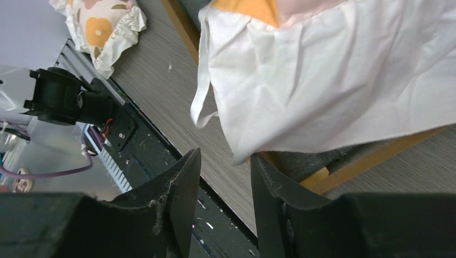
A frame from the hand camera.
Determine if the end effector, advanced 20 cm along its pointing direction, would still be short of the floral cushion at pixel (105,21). Yes.
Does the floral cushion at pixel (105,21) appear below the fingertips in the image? No.
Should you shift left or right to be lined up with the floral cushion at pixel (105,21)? Left.
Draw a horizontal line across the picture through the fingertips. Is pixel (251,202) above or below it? Below.
